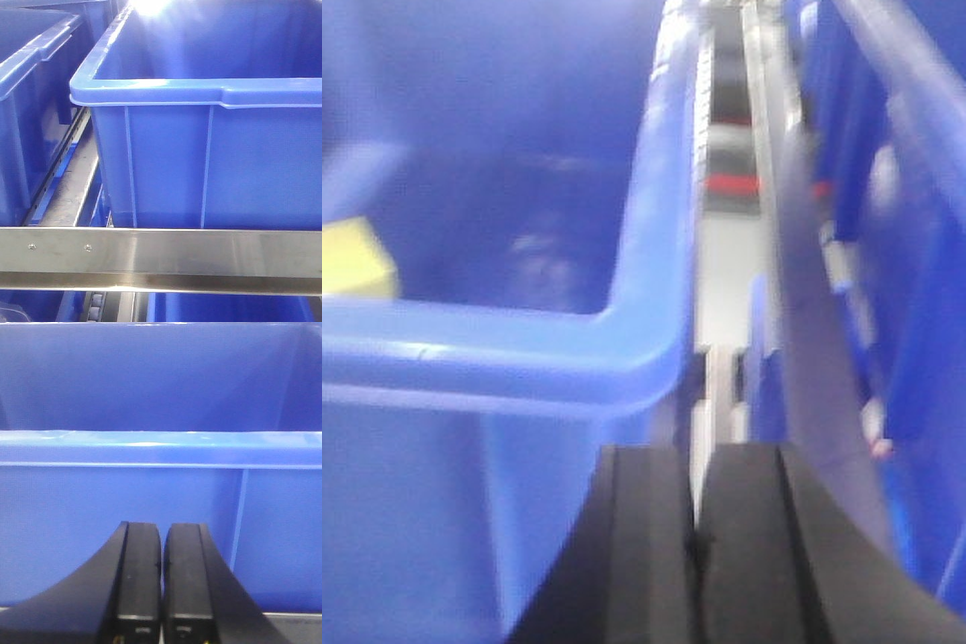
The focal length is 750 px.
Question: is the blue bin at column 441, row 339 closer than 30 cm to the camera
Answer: Yes.

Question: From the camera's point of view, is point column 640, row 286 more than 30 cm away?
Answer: No.

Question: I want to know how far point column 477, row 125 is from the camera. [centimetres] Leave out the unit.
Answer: 59.3

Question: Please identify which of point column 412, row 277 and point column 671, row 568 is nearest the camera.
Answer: point column 671, row 568

